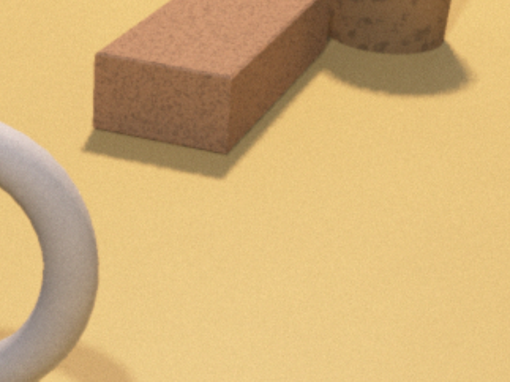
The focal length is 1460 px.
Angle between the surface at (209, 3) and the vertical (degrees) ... 90
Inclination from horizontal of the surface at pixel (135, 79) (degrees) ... 90
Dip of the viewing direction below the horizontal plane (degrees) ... 25
